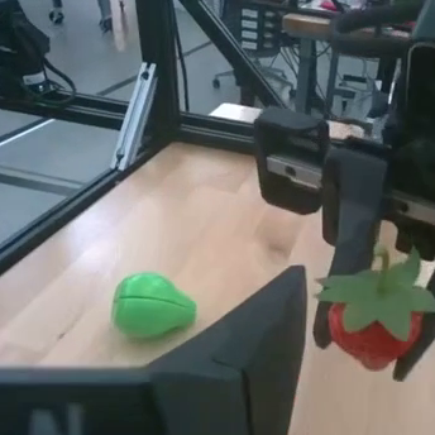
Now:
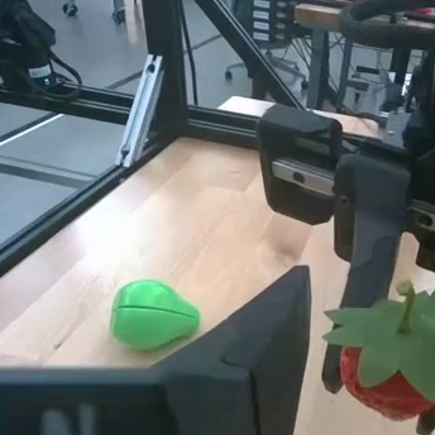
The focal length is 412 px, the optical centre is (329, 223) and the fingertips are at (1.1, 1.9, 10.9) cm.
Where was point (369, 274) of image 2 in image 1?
[352, 249]
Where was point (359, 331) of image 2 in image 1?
[344, 291]
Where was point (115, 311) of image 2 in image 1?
[116, 302]
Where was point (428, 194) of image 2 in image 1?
[404, 184]
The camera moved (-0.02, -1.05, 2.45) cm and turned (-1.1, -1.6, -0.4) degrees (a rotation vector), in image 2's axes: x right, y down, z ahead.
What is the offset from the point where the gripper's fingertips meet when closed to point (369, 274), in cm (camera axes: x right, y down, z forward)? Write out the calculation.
In image 1: (352, 249)
Lens distortion: small
Without the rotation = (352, 249) rotated by (1.1, 1.6, 0.4) degrees = (363, 241)
Shift in y = 241 - 274 = -33 px
Pixels from centre = 241 - 223 = 18 px
Depth = (focal length * move down - pixels from centre * move ahead) / shift = (412 * (-1.05) - 18 * 2.45) / (-33) = (-432.6 - 44.1) / (-33) = -476.7 / (-33) = 14.4 cm
Right of the camera = (x - centre x) * depth / focal length = (369 - 329) * 14.4 / 412 = 1.4 cm
Down from the camera = (y - centre y) * depth / focal length = (274 - 223) * 14.4 / 412 = 1.8 cm
From the fingertips = (right, down, depth) - fingertips = (1.4, 1.8, 14.4) - (1.1, 1.9, 10.9) = (0.3, -0.1, 3.5) cm
Between the fingers? no
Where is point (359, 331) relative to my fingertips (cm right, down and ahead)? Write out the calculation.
In image 1: (344, 291)
Lens distortion: small
Without the rotation = (344, 291) rotated by (1.1, 1.6, 0.4) degrees = (355, 283)
Shift in y = 283 - 331 = -48 px
Pixels from centre = 283 - 223 = 60 px
Depth = (focal length * move down - pixels from centre * move ahead) / shift = (412 * (-1.05) - 60 * 2.45) / (-48) = (-432.6 - 147) / (-48) = -579.6 / (-48) = 12.1 cm
Right of the camera = (x - centre x) * depth / focal length = (359 - 329) * 12.1 / 412 = 0.9 cm
Down from the camera = (y - centre y) * depth / focal length = (331 - 223) * 12.1 / 412 = 3.2 cm
From the fingertips = (right, down, depth) - fingertips = (0.9, 3.2, 12.1) - (1.1, 1.9, 10.9) = (-0.2, 1.3, 1.2) cm
Between the fingers? maybe
